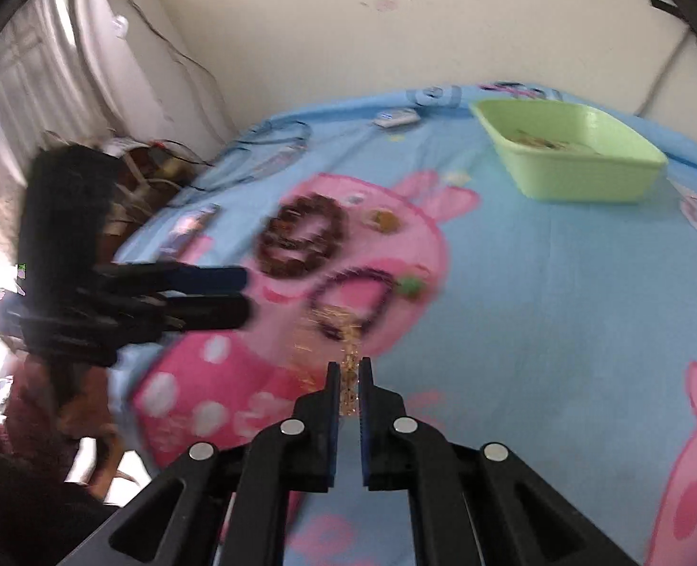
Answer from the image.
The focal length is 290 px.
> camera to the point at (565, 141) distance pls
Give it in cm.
24.0 cm.
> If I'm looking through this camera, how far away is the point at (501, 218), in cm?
20.3 cm.
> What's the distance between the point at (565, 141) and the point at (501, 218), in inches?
7.0 in.
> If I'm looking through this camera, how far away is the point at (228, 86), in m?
0.590 m.
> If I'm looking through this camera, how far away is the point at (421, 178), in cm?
26.4 cm.
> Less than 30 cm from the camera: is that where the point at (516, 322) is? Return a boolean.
True
